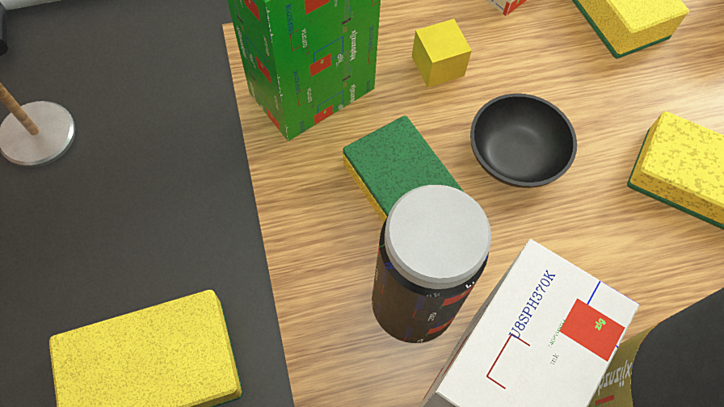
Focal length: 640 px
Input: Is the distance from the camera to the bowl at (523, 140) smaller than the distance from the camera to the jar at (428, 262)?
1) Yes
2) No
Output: 2
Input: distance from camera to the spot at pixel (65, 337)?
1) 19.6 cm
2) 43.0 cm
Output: 2
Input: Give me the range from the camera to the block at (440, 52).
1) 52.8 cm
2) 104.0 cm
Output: 1
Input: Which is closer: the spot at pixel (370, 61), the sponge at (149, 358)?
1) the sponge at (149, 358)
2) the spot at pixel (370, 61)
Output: 1
